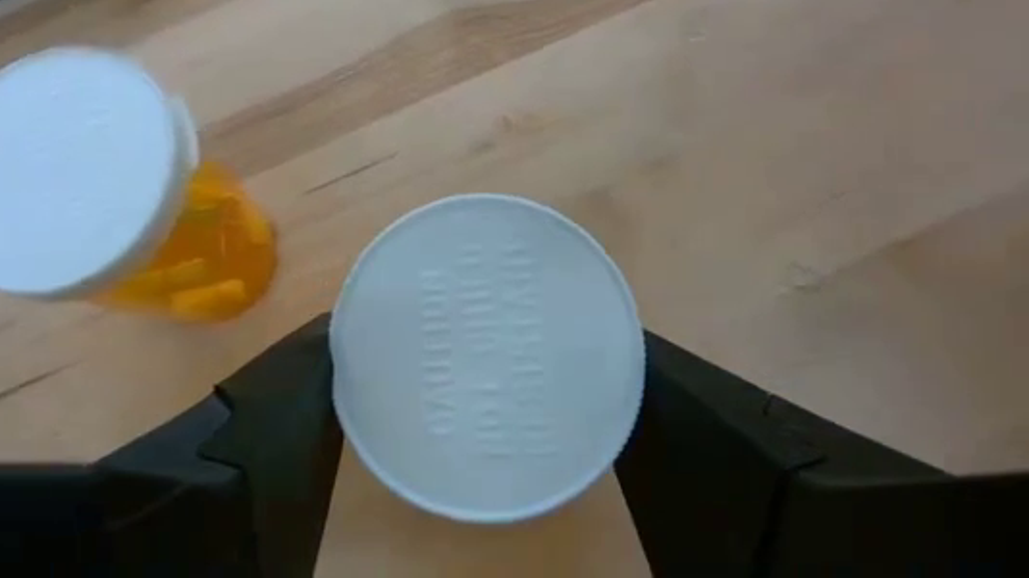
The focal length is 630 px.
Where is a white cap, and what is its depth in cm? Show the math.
Location: (486, 330)
Opposite edges: (488, 195), (488, 521)
Size in the image = 521 - 195 = 326 px
Actual size ≈ 4.5 cm
Distance = focal length * actual size / size in the image = 630 * 4.5 / 326 = 8.7 cm
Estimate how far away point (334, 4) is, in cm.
18.7
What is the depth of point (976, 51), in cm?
16.6
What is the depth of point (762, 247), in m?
0.158
